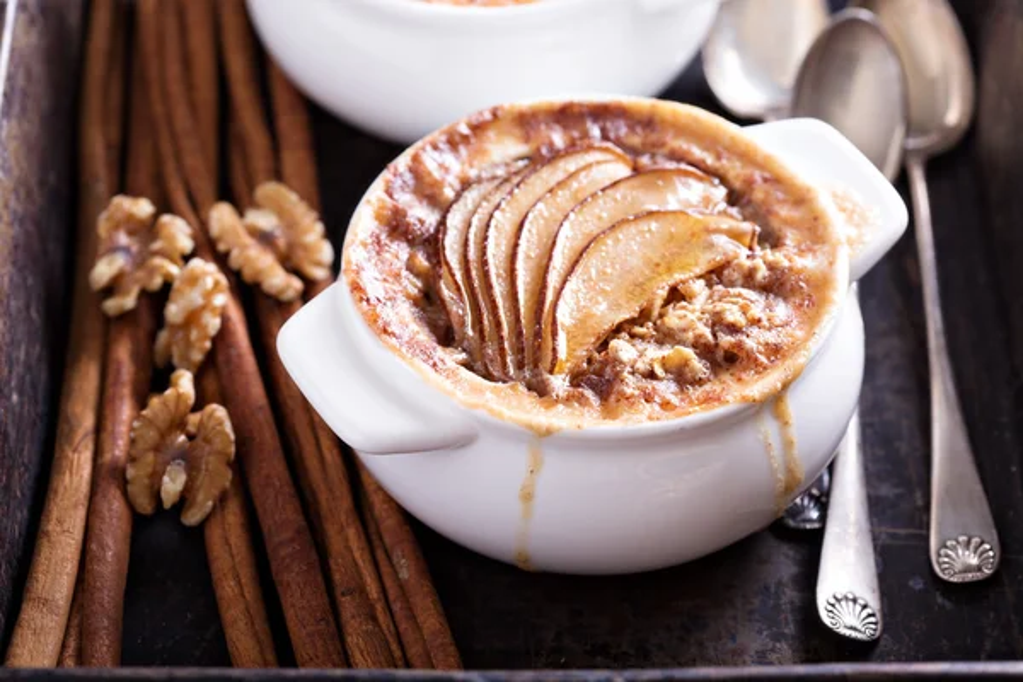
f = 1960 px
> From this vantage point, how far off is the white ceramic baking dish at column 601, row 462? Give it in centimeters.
41.2 cm
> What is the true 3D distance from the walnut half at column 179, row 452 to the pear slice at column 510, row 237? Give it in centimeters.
9.9 cm
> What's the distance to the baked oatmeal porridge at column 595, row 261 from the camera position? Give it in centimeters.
43.7 cm
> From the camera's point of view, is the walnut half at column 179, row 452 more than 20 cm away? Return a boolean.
true
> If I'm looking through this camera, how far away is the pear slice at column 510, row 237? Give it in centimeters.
44.2 cm
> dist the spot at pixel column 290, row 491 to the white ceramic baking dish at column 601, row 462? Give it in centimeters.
9.0 cm
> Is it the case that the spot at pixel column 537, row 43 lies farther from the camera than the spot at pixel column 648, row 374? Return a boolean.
true
